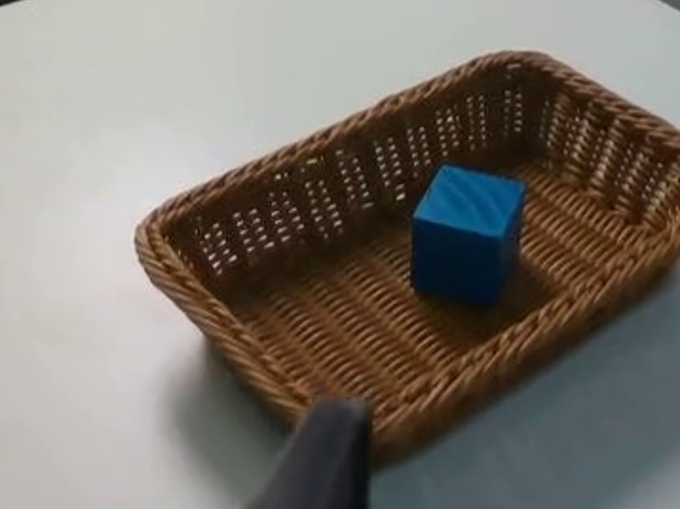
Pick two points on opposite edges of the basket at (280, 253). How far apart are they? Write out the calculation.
Physical size ≈ 17.9 cm
Edge pixels: (365, 110), (538, 367)
Apparent size = √((538 - 365)² + (367 - 110)²) = 310 px
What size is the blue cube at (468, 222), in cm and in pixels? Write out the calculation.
Physical size ≈ 7.0 cm
Edge pixels: (453, 299), (478, 173)
Apparent size = √((478 - 453)² + (299 - 173)²) = 128 px
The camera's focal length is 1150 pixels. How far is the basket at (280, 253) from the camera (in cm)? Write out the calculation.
Depth = focal length · physical size / apparent size = 1150 · 17.9 / 310 = 66.4 cm
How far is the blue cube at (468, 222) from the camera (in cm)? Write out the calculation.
Depth = focal length · physical size / apparent size = 1150 · 7.0 / 128 = 62.9 cm
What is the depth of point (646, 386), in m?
0.60
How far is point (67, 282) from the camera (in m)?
0.65
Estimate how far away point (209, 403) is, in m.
0.58
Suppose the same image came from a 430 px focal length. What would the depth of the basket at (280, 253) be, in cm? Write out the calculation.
Depth = focal length · physical size / apparent size = 430 · 17.9 / 310 = 24.8 cm
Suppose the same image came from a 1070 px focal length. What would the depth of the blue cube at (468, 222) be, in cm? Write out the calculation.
Depth = focal length · physical size / apparent size = 1070 · 7.0 / 128 = 58.5 cm
